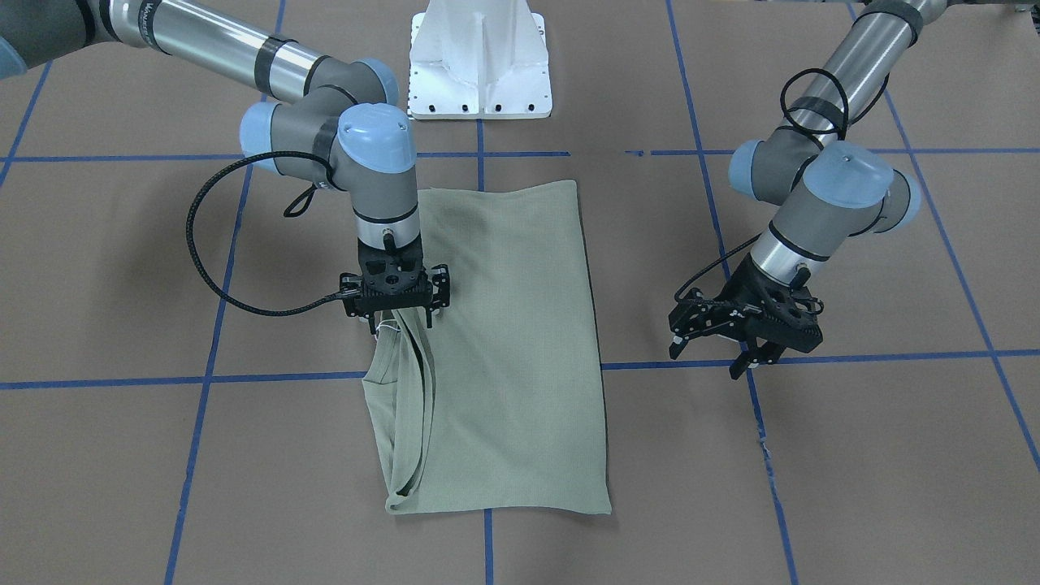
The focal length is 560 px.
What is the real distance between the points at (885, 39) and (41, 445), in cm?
124.2
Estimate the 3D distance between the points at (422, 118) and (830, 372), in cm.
80.1
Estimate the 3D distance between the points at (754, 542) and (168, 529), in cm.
76.8
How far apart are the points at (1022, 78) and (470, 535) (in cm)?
137.9
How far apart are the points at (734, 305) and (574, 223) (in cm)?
32.7
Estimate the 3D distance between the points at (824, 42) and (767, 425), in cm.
83.3
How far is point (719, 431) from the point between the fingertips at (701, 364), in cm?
12.1
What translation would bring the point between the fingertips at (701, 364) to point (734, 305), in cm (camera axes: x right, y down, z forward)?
0.9, -8.2, -9.2
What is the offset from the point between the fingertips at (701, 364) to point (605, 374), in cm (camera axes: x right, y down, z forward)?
-12.0, 2.3, 7.2
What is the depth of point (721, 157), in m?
1.02
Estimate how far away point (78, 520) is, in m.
0.73
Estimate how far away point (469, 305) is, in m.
0.87
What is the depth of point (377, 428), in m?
0.79
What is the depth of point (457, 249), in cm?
90.7
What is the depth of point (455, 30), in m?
0.95
